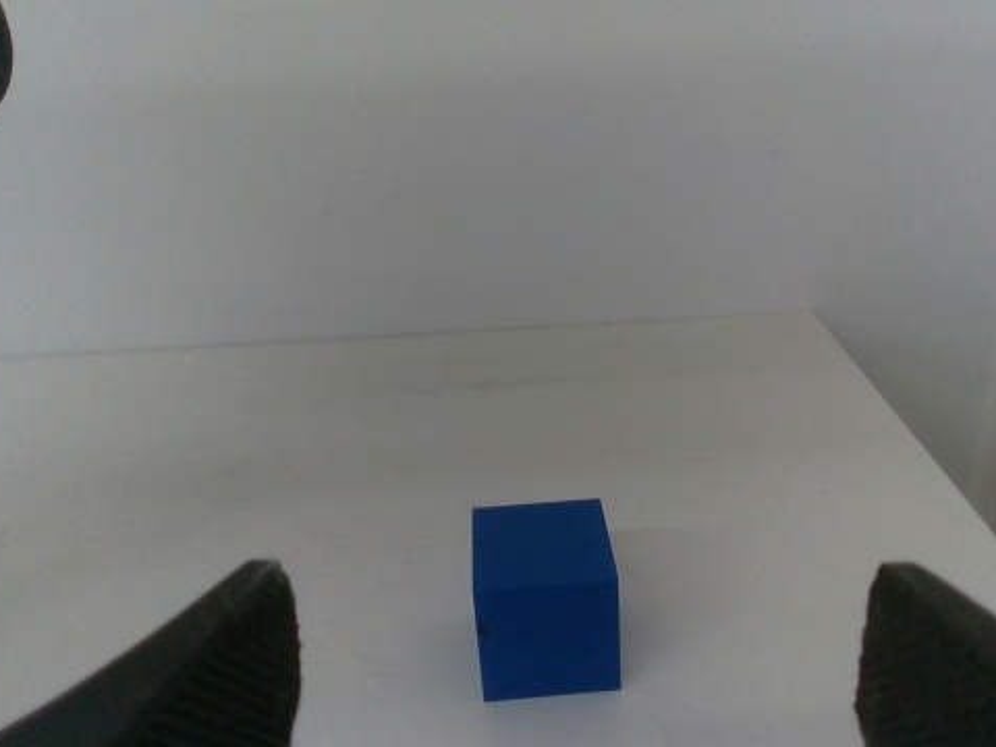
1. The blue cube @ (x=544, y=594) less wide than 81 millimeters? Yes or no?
yes
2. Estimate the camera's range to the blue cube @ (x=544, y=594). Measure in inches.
12.3 inches
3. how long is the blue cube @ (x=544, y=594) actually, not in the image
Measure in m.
0.069 meters
